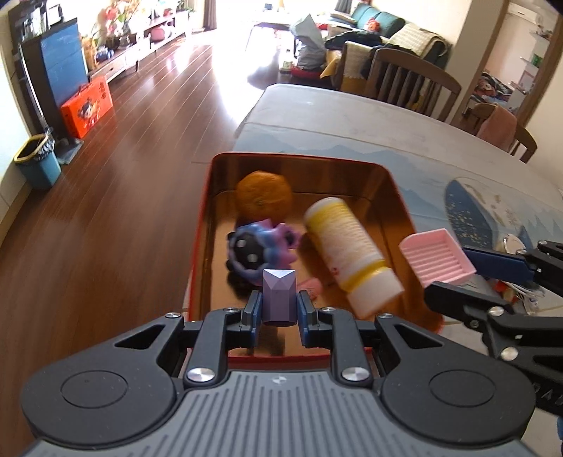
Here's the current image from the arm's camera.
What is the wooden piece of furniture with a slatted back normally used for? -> Sitting on
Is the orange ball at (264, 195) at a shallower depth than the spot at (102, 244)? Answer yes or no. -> Yes
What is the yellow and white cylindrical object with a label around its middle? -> It looks like a plastic bottle.
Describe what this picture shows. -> A black gripper is in front of a reddish-brown tray of assorted objects on a table, in a room with a dark wooden floor.
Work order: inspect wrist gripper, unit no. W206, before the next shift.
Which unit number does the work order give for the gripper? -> The work order gives unit number W206.
